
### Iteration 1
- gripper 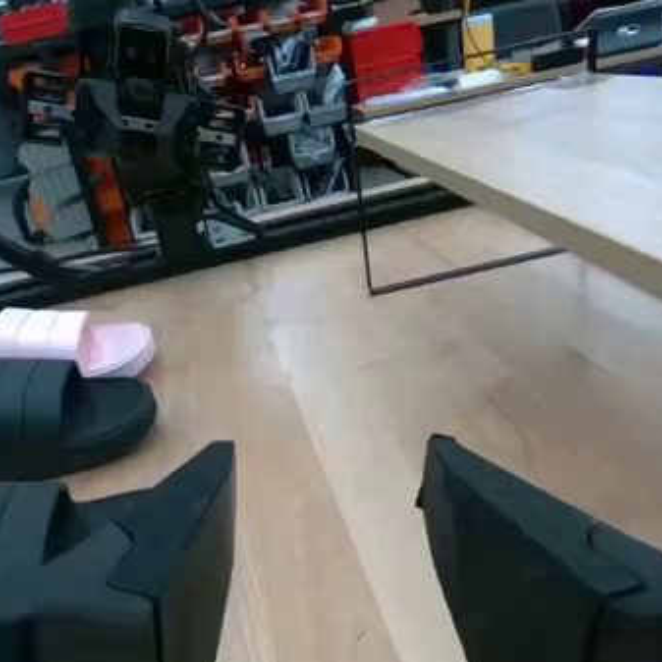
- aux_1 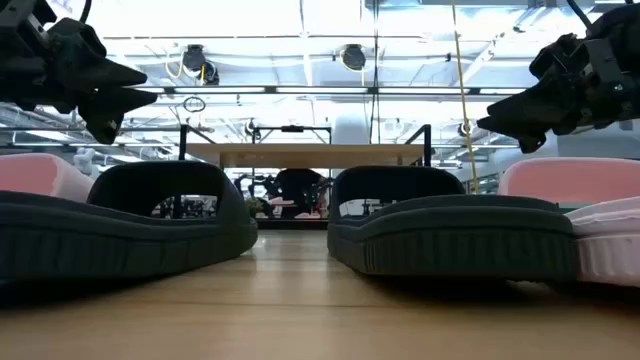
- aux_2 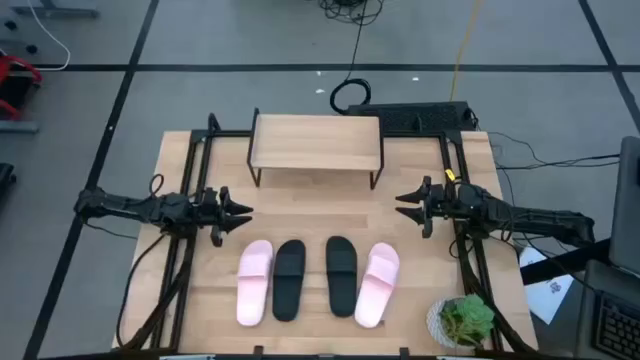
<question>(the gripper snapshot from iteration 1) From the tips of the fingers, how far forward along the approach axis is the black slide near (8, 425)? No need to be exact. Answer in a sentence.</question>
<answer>It's 25 centimeters.</answer>

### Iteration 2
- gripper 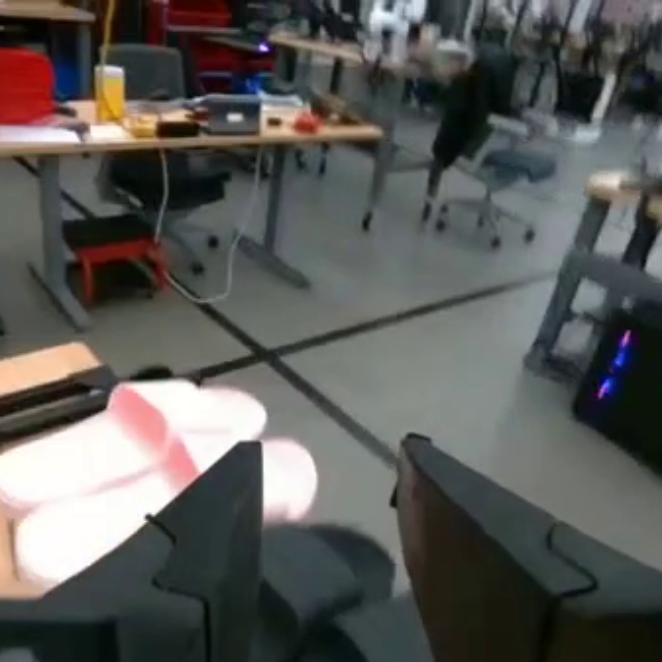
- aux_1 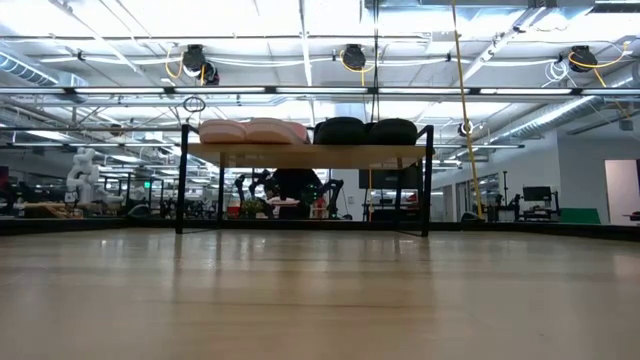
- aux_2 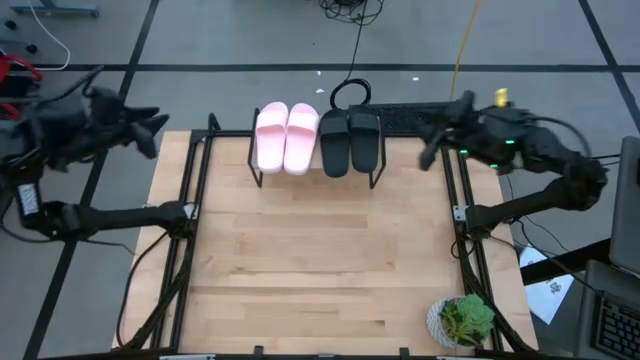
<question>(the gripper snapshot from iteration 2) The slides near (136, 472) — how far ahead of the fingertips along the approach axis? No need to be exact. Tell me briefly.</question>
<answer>Close to 36 centimeters.</answer>
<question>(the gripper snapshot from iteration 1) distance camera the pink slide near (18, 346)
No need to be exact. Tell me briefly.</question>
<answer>48 centimeters, roughly.</answer>
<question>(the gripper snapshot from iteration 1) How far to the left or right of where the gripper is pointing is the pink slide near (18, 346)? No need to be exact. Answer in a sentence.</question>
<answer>That's 20 centimeters to the left.</answer>
